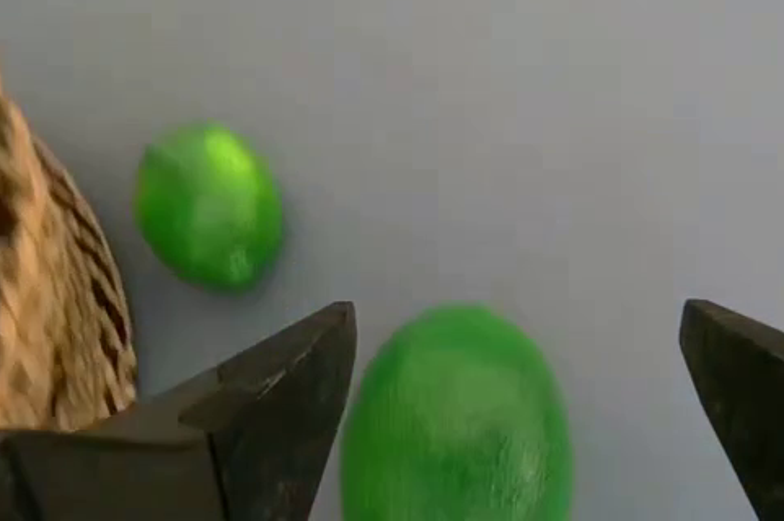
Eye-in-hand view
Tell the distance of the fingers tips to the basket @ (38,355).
around 5.3 in
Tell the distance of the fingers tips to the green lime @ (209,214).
around 5.0 in
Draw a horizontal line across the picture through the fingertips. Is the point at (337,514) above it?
no
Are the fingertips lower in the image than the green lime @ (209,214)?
yes
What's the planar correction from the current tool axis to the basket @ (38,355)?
5.1 in left, 1.1 in down
